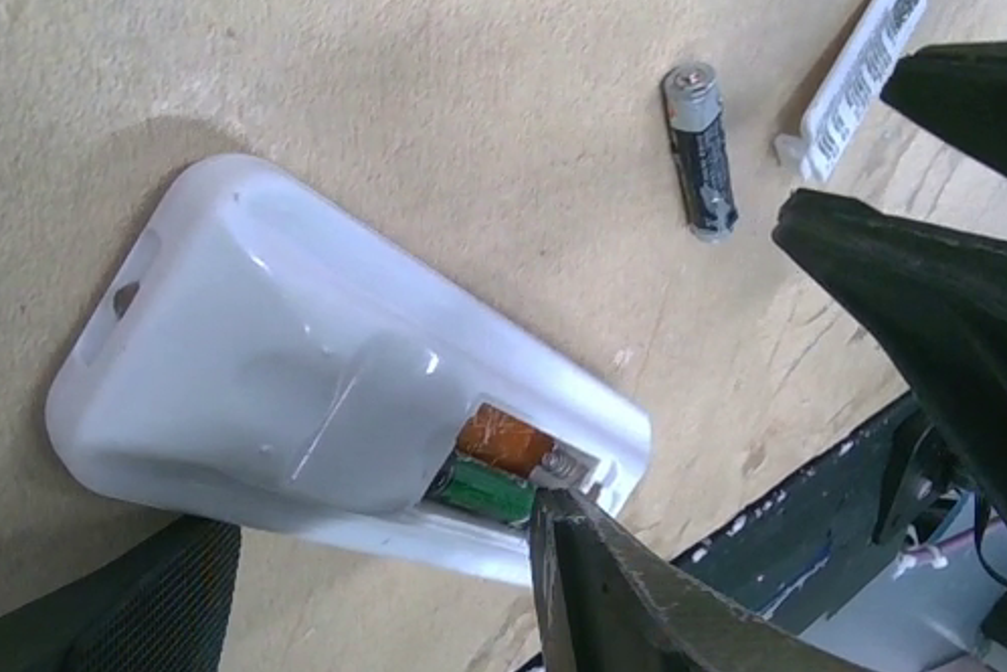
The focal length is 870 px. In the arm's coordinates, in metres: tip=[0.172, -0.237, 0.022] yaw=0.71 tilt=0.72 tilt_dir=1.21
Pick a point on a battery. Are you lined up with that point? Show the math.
Battery: pixel (692, 79)
Spot straight below the gripper: (393, 502)
Error right in the picture ~ 0.079 m
Error up in the picture ~ 0.059 m
Picture right, in the arm's axes = (cos(yaw), sin(yaw)) = (cos(0.71), sin(0.71)) = (0.758, 0.652)
Picture up, in the arm's axes = (-sin(yaw), cos(yaw)) = (-0.652, 0.758)
Move = error right * picture right + error up * picture up = 0.079 * (0.758, 0.652) + 0.059 * (-0.652, 0.758) = (0.021, 0.096) m
New position = tip + move = (0.172, -0.237) + (0.021, 0.096) = (0.193, -0.141) m
Distance to move = sqrt(0.021**2 + 0.096**2) = 0.098 m
Lined up (within 0.02 m)? 0.098 >= 0.02, so no
